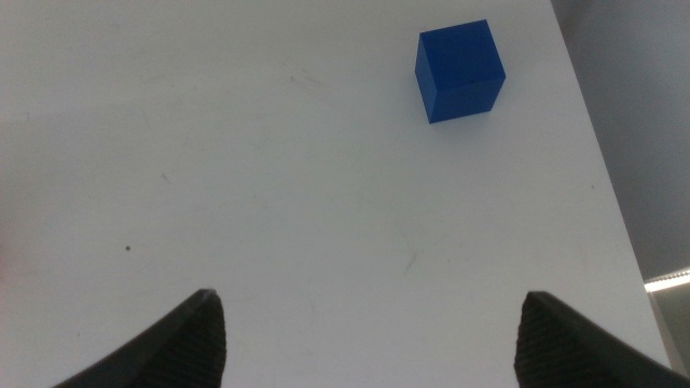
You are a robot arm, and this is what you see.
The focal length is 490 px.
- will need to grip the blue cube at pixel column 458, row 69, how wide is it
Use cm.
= 6.5
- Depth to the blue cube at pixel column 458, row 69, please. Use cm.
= 34.6
